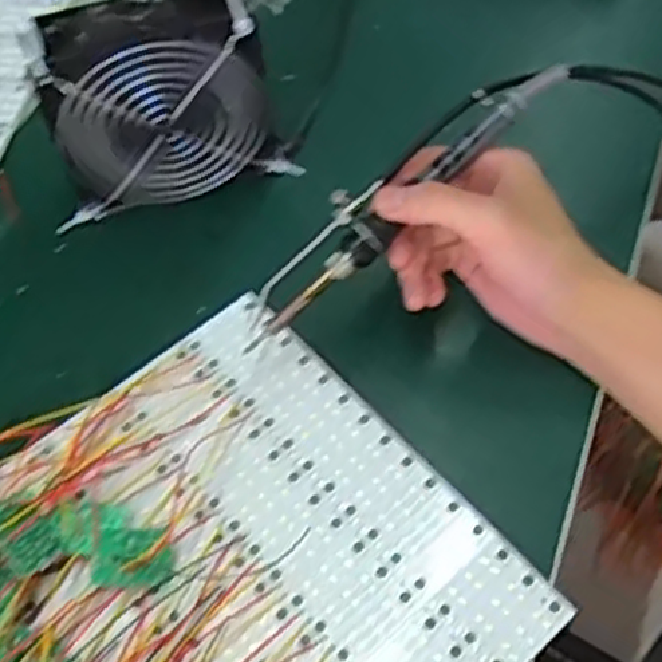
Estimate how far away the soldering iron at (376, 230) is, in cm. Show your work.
Edge pixels: (248, 350), (539, 73)
Physical size across the view ≈ 20.7 cm
Size in the image = √((539 - 248)² + (350 - 73)²) = 402 px
Focal length ≈ 940 px
Depth = focal length × physical size / size in the image = 940 × 20.7 / 402 = 48.4 cm
